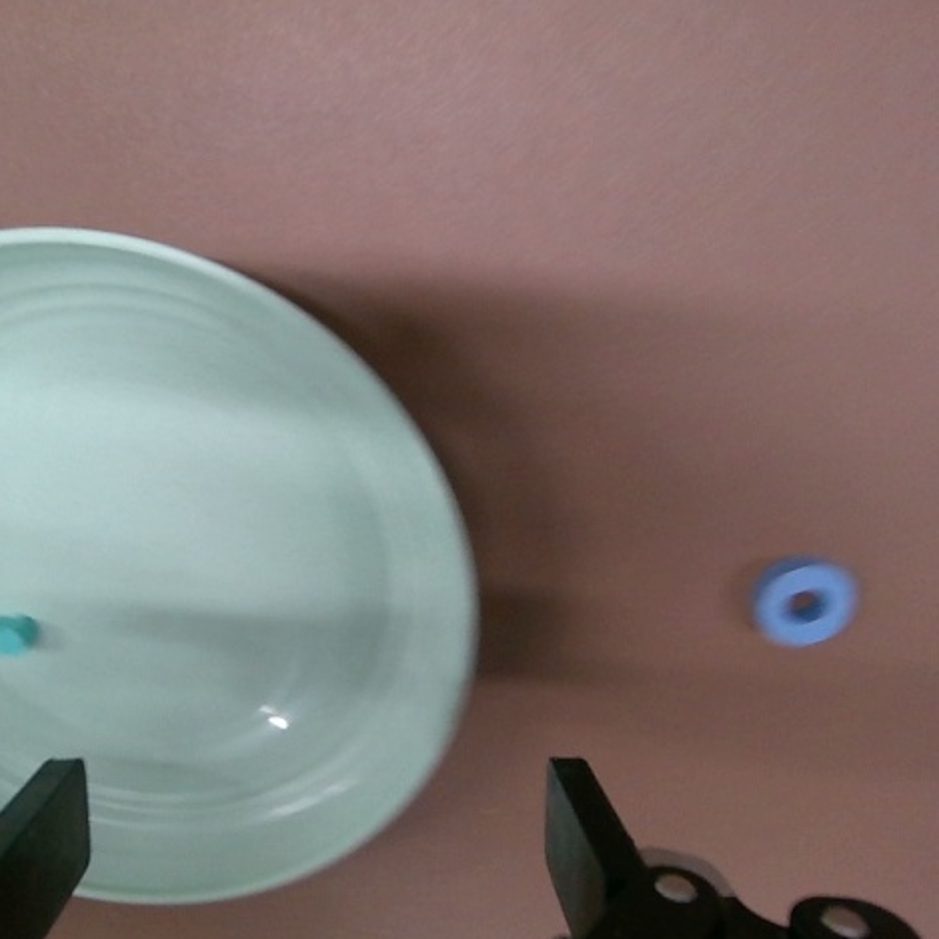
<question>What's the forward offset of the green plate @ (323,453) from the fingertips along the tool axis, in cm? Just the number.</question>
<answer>5</answer>
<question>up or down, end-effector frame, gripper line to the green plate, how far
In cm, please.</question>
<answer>7 up</answer>
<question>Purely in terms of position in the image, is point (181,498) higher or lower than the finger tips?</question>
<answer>higher</answer>
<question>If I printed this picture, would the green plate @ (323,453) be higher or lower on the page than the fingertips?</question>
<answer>higher</answer>
